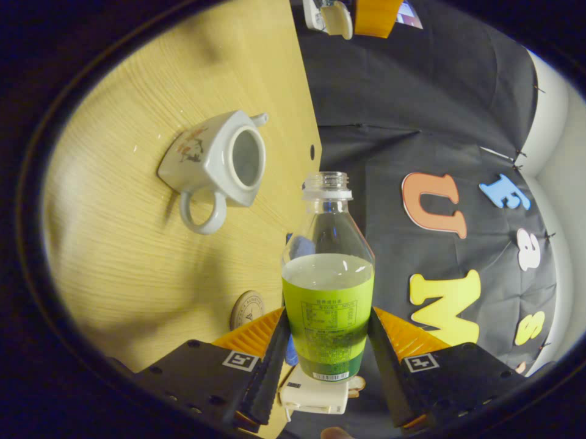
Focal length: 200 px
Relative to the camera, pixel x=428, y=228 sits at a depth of 22 inches.
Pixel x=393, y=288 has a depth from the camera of 20 inches.
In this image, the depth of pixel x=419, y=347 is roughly 2 inches.
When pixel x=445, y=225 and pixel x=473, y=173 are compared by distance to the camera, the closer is pixel x=445, y=225.
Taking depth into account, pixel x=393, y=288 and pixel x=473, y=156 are 40 inches apart.
